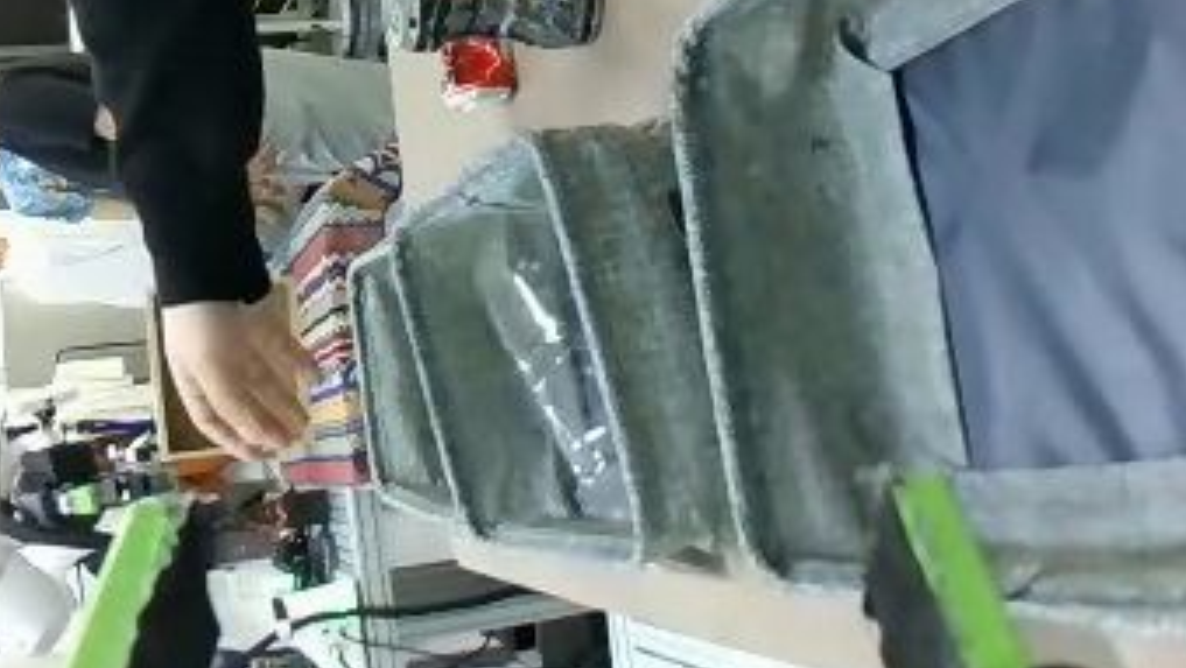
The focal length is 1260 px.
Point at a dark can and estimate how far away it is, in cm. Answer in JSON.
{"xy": [439, 1], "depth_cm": 74.4}
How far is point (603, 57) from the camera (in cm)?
78.4
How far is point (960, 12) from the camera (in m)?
0.438
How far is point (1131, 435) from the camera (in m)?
0.371
